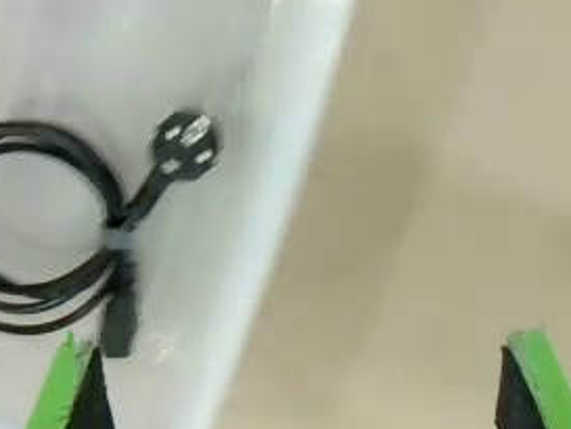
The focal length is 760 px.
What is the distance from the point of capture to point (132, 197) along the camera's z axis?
440 mm

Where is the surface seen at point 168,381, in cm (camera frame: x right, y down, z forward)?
(-7.4, 10.6, 47.0)

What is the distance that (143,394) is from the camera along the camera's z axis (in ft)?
1.53

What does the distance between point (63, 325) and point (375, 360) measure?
0.20 m

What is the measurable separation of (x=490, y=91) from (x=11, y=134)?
0.28 metres

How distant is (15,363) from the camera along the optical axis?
44.9 centimetres

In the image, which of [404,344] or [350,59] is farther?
[404,344]

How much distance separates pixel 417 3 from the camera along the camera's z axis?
0.42 m

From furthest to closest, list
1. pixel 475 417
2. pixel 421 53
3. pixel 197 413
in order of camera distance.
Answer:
pixel 475 417, pixel 421 53, pixel 197 413

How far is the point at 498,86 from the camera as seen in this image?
0.43 m

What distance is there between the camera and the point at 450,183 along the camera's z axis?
0.45 meters

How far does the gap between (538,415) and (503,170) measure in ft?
1.16

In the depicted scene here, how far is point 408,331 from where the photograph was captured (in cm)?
48.4

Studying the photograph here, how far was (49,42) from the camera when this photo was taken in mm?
410

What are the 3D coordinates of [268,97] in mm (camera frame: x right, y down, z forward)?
(-9, -64, 412)

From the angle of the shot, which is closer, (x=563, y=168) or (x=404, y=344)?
(x=563, y=168)

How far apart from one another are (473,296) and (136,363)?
0.22 m

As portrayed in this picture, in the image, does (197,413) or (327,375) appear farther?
(327,375)

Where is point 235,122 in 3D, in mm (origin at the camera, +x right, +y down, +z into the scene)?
(-29, -52, 430)

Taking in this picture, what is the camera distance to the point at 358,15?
1.375 feet

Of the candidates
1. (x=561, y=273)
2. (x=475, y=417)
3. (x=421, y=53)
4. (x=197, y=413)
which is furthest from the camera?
(x=475, y=417)

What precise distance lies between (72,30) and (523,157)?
279 mm

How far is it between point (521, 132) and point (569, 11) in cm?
7.9
